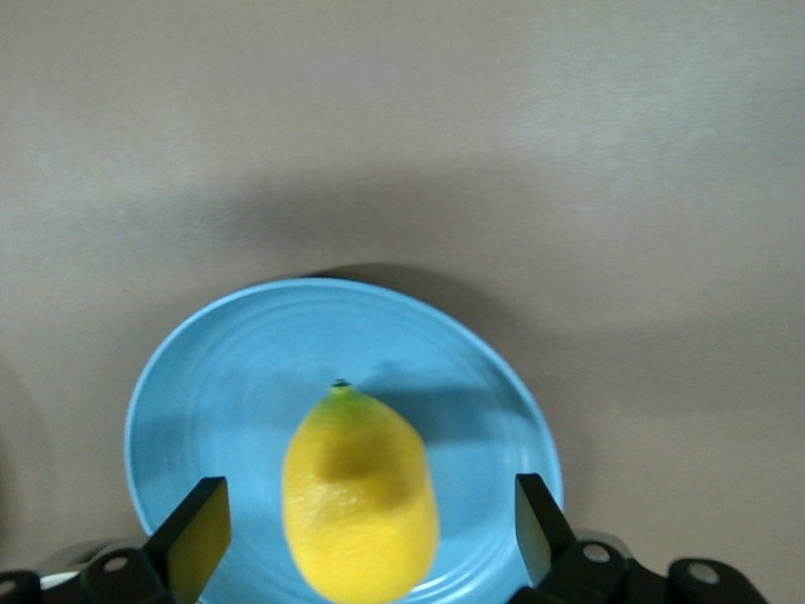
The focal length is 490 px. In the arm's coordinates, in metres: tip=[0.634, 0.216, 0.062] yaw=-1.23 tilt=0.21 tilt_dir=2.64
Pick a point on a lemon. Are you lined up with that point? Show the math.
Lemon: at (359, 502)
Where the gripper would land: (383, 451)
Gap right in the image: about -0.007 m
Gap up in the image: about -0.013 m
Image right, in the arm's axes = (cos(yaw), sin(yaw)) = (cos(-1.23), sin(-1.23)) = (0.334, -0.942)
Image up, in the arm's axes = (-sin(yaw), cos(yaw)) = (0.942, 0.334)
Move = gap right * image right + gap up * image up = -0.007 * (0.334, -0.942) + (-0.013) * (0.942, 0.334) = (-0.015, 0.002) m
New position = tip + move = (0.634, 0.216) + (-0.015, 0.002) = (0.619, 0.218) m
Length of the move = sqrt((-0.015)^2 + 0.002^2) = 0.015 m
Lined up (within 0.02 m)? 0.015 < 0.02, so yes
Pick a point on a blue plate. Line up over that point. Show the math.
Blue plate: at (224, 393)
Where the gripper would land: (383, 451)
Gap right in the image: about -0.085 m
Gap up in the image: about 0.000 m
Image right, in the arm's axes = (cos(yaw), sin(yaw)) = (cos(-1.23), sin(-1.23)) = (0.334, -0.942)
Image up, in the arm's axes = (-sin(yaw), cos(yaw)) = (0.942, 0.334)
Move = gap right * image right + gap up * image up = -0.085 * (0.334, -0.942) + 0.000 * (0.942, 0.334) = (-0.028, 0.080) m
New position = tip + move = (0.634, 0.216) + (-0.028, 0.080) = (0.606, 0.296) m
Length of the move = sqrt((-0.028)^2 + 0.080^2) = 0.085 m
Lined up to begin with (within 0.02 m)? 0.085 >= 0.02, so no
